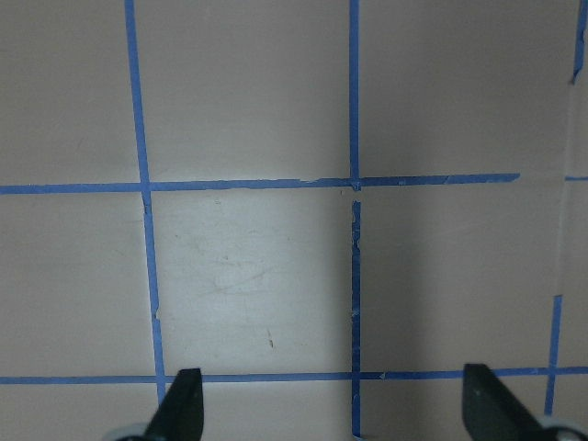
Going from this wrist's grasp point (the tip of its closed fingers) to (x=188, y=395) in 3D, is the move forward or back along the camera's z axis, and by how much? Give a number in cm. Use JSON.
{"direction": "back", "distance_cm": 3.2}

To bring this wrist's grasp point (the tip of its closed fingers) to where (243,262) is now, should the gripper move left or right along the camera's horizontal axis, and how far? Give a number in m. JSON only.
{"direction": "left", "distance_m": 0.076}

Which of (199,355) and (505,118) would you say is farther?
(199,355)

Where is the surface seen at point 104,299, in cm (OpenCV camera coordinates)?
(-23.1, 9.5, 50.5)

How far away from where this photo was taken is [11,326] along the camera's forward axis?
1.680 ft

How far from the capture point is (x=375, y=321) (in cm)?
50.8

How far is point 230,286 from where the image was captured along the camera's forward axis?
0.502 m

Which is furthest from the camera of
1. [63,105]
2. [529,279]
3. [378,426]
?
[378,426]

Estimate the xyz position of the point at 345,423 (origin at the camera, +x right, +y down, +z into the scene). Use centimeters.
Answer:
(6.0, 25.5, 53.3)

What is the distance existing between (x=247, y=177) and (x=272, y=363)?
8.97 inches

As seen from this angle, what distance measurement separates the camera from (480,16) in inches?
17.61

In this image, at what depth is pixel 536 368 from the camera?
519mm

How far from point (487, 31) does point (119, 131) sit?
1.351 ft

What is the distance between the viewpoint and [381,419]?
1.745 ft

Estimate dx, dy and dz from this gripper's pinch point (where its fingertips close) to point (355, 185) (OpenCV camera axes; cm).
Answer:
(5.2, -9.8, 31.9)

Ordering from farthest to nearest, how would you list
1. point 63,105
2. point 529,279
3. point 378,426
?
point 378,426 → point 529,279 → point 63,105

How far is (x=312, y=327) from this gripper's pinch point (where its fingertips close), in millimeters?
357

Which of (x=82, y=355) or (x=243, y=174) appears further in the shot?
(x=82, y=355)

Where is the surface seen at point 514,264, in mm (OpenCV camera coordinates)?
(252, 52, 495)

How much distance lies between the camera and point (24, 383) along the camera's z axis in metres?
0.526

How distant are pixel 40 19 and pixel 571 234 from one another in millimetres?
635

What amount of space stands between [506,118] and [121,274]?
1.547 feet

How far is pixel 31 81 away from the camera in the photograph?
1.513 feet

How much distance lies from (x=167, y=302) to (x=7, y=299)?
7.56 inches

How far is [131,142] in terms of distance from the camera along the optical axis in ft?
1.550

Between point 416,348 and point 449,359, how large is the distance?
0.143 feet

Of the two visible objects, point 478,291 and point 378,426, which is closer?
point 478,291
